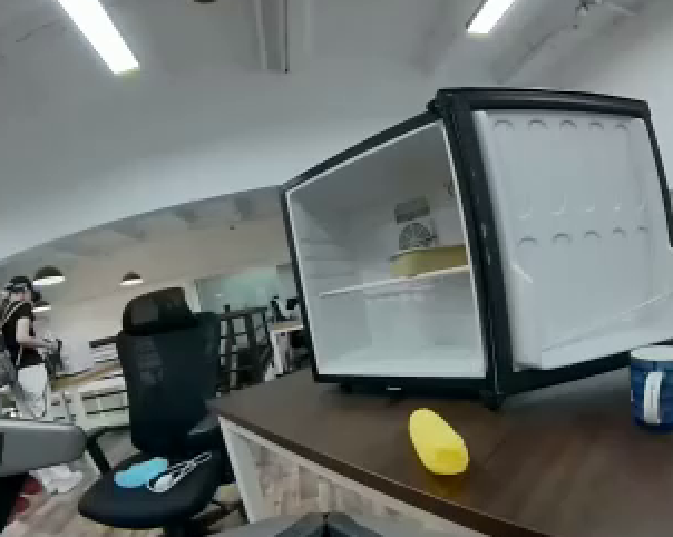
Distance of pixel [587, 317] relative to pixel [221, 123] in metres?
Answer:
3.52 m.
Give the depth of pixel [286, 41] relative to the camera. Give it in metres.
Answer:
2.91 m.
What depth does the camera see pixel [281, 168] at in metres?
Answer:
3.37 m.
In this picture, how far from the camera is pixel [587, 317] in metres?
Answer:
0.46 m.
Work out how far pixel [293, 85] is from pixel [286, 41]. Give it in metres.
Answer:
0.53 m.
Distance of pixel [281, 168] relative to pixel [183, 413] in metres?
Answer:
2.69 m.
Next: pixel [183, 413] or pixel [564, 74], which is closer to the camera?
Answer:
Pixel [183, 413].
